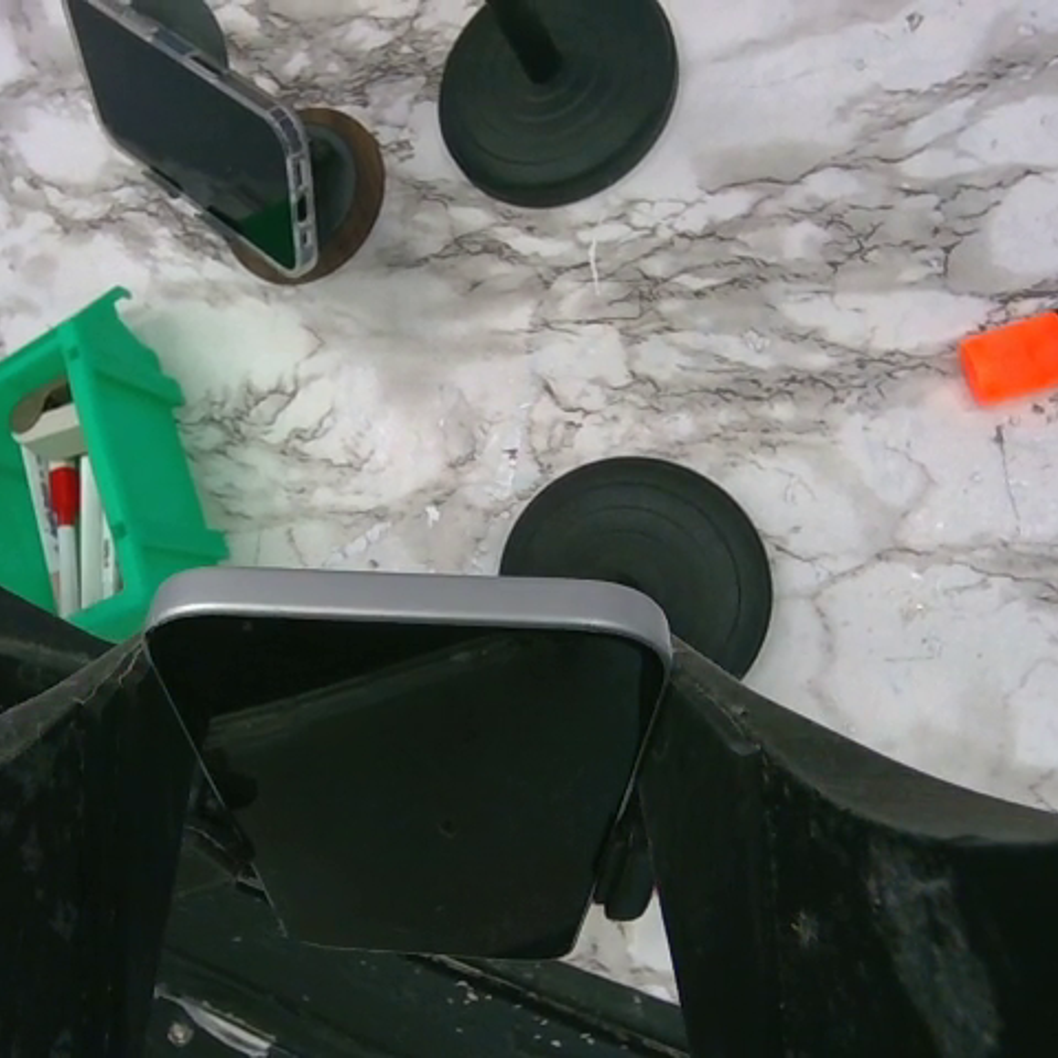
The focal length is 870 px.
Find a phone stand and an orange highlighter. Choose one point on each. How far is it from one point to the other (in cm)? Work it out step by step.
Phone stand: pixel (556, 87), depth ≈ 38.7 cm
Orange highlighter: pixel (1045, 351), depth ≈ 31.1 cm
Offset across the image ≈ 21.6 cm
Depth offset = 38.7 − 31.1 = 7.6 cm
Straight-line distance = √(offset across the image² + depth offset²) = √(21.6² + 7.6²) = 22.9 cm
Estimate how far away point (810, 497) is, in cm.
35.0
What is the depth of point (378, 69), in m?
0.44
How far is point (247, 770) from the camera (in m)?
0.14
